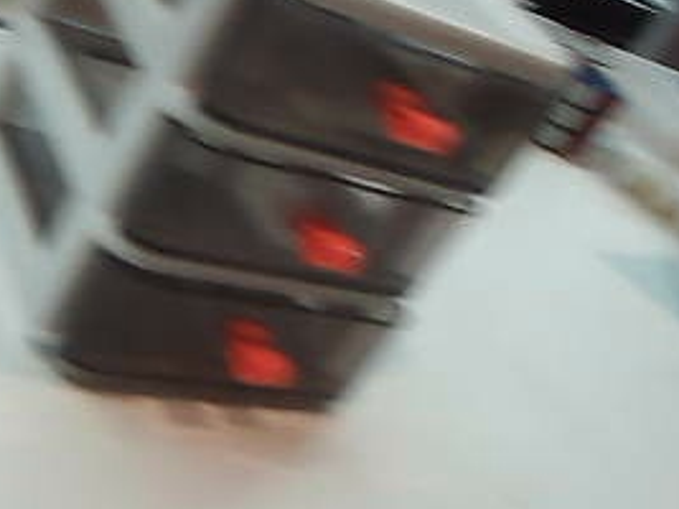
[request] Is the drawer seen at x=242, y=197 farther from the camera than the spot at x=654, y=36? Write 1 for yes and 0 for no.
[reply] 0
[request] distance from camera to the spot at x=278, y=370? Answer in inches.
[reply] Approximately 16.1 inches.
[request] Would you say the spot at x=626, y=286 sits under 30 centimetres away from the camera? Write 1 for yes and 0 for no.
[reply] 0
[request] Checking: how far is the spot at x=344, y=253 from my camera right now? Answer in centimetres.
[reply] Approximately 39.5 centimetres.
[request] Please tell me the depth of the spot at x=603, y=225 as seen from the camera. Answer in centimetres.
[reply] Approximately 84.6 centimetres.
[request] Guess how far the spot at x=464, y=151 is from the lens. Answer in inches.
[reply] Approximately 15.7 inches.
